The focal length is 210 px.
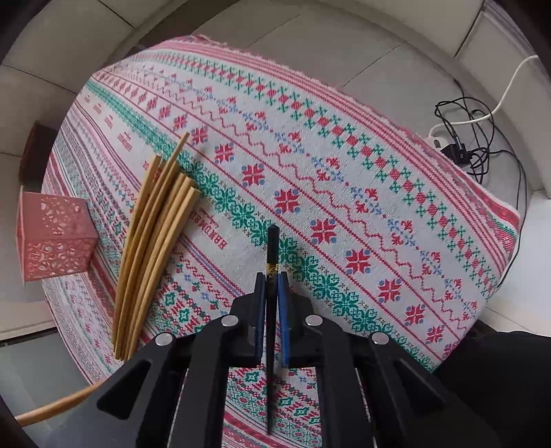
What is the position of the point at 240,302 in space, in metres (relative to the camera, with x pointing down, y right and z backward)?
(0.035, -0.015, -0.095)

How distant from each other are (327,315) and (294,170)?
9.3 centimetres

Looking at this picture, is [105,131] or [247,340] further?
[105,131]

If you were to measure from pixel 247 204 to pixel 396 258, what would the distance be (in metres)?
0.100

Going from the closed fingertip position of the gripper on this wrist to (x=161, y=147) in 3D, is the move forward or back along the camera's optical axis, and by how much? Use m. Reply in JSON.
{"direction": "forward", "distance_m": 0.027}

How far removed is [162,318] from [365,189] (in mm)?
187

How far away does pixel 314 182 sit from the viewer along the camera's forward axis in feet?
0.411

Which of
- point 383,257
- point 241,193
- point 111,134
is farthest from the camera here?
point 111,134

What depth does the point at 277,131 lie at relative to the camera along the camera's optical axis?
131 mm

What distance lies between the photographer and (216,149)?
0.143m

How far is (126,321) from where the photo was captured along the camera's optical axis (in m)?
0.160

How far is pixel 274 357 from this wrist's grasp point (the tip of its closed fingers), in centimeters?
5.5

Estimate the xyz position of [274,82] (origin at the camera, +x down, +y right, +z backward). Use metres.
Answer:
(-0.108, 0.002, -0.131)

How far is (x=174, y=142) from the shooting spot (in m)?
0.152

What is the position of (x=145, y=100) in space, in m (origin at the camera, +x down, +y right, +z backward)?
(-0.136, -0.136, -0.166)

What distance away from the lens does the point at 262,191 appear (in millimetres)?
133

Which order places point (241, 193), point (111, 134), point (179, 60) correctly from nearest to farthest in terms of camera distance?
point (241, 193)
point (179, 60)
point (111, 134)

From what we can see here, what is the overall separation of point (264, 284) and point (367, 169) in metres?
0.090

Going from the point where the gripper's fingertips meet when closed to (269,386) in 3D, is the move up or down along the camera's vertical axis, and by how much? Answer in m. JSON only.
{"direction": "down", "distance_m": 0.083}

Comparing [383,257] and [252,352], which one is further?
[383,257]

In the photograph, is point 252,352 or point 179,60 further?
point 179,60

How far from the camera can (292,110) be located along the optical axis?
0.420 feet

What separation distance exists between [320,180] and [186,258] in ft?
0.356

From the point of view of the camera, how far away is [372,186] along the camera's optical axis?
0.116 metres

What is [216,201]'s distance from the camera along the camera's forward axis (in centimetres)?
14.2

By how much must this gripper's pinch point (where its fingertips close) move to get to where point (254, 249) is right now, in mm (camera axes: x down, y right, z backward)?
(-23, -13, -6)

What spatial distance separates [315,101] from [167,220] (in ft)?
0.445
